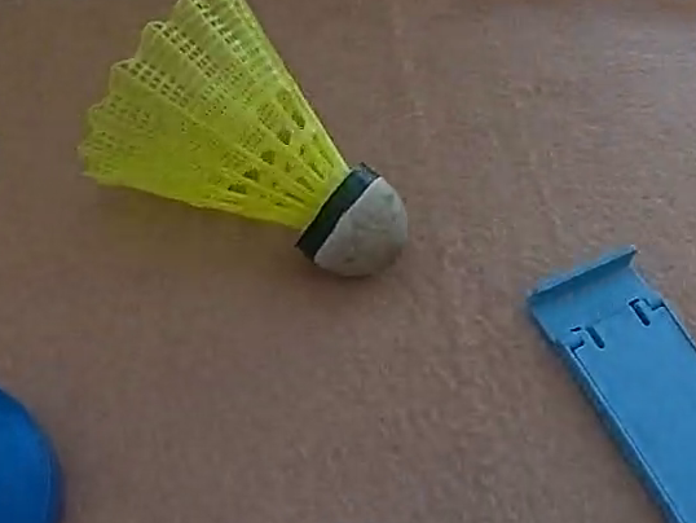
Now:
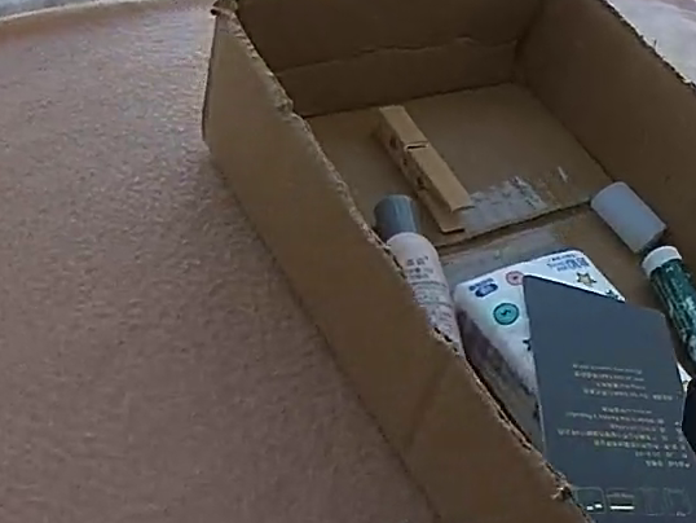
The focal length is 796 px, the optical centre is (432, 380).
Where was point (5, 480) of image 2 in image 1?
out of view
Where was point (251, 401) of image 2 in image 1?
out of view
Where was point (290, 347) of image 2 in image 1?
out of view
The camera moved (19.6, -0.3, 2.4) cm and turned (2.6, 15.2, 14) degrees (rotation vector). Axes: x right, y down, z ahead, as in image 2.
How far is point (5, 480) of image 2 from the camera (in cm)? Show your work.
Match in image 1: out of view, so can't triangulate
Depth by eye ≈ 20.2 cm
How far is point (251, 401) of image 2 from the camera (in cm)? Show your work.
Match in image 1: out of view, so can't triangulate
Depth by eye ≈ 24.0 cm
